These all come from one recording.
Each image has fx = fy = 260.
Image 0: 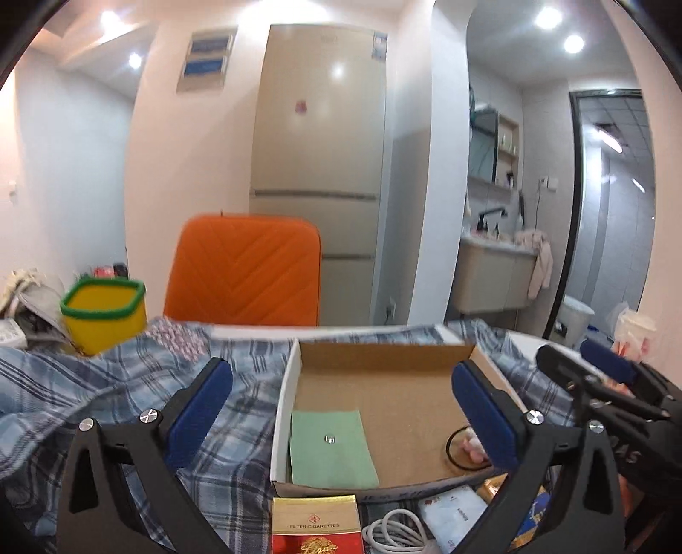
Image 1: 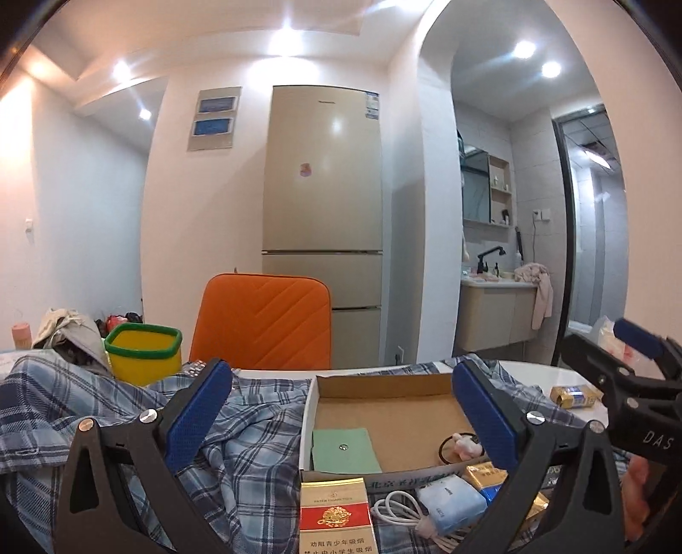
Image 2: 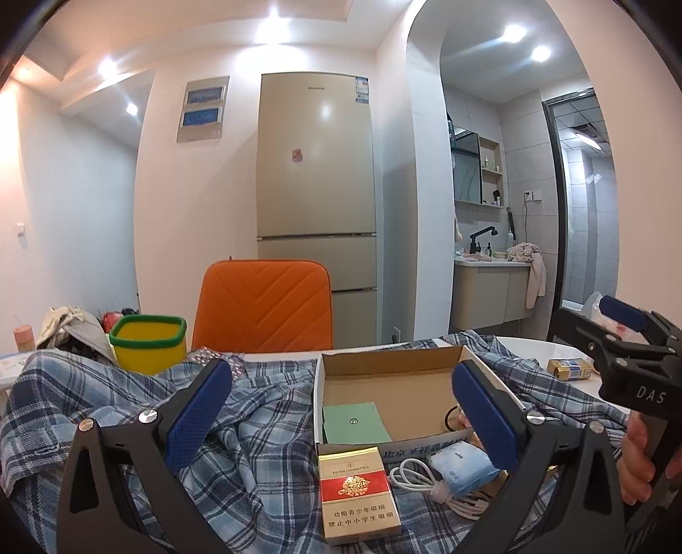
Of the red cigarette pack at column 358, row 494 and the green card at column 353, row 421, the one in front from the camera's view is the red cigarette pack.
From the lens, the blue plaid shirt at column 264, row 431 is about 262 mm away.
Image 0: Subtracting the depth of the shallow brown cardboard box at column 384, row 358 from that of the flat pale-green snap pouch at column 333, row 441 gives -103 mm.
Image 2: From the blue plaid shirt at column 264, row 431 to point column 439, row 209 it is 1305 mm.
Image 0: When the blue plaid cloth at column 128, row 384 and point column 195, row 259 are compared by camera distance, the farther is point column 195, row 259.
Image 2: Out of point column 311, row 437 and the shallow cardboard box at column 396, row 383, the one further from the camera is the shallow cardboard box at column 396, row 383.
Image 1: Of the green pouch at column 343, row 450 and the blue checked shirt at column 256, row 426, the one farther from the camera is the blue checked shirt.
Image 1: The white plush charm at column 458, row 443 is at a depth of 232 mm.
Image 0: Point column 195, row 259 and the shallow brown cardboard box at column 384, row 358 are 429 mm apart.
